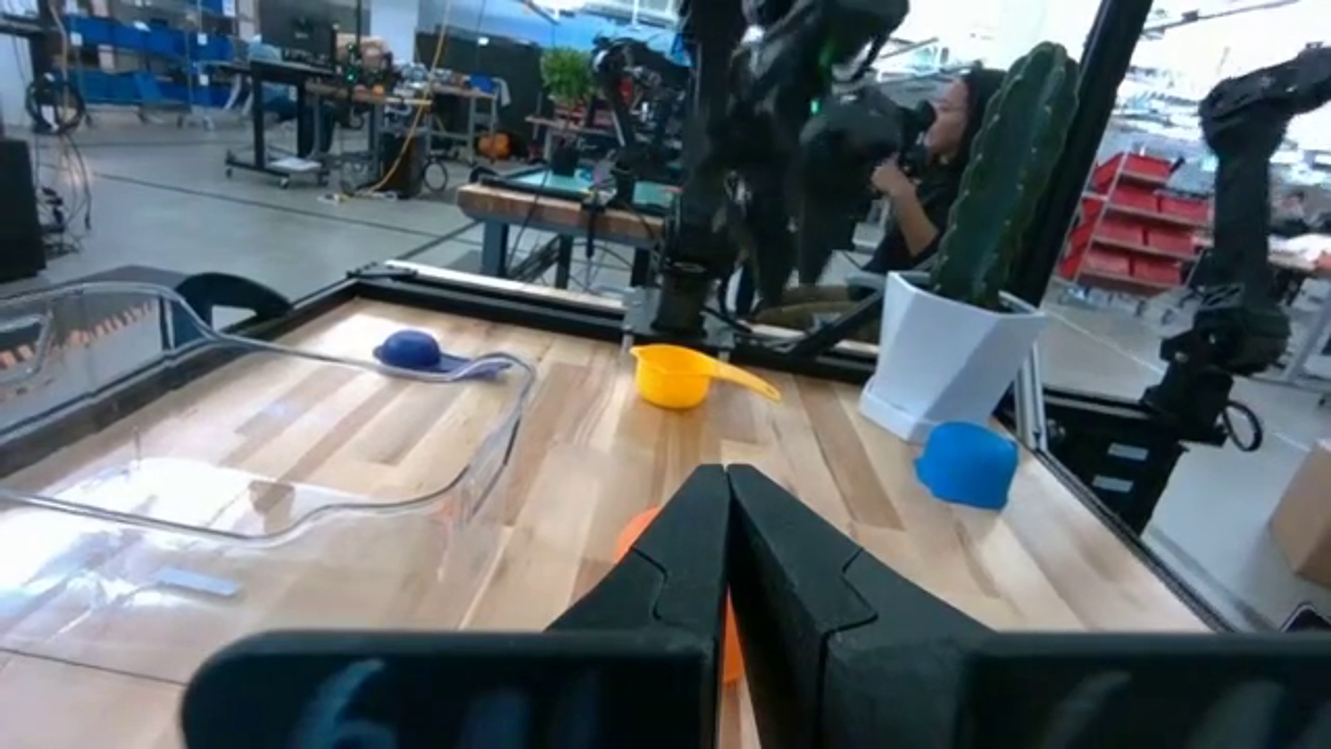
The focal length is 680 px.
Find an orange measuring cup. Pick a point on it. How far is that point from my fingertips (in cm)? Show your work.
Where the fingertips would meet: pixel (732, 497), depth ≈ 11.0 cm
Orange measuring cup: pixel (676, 371), depth ≈ 63.8 cm
Ahead = object depth − fingertip depth = 63.8 − 11.0 = 52.8 cm
Right of the fingertips ≈ -0.4 cm
Down from the fingertips ≈ -2.7 cm
Distance = √(ahead² + right² + down²) = √(52.8² + (-0.4)² + (-2.7)²) = 52.9 cm
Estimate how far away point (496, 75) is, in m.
4.759
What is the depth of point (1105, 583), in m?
0.462
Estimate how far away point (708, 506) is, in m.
0.087
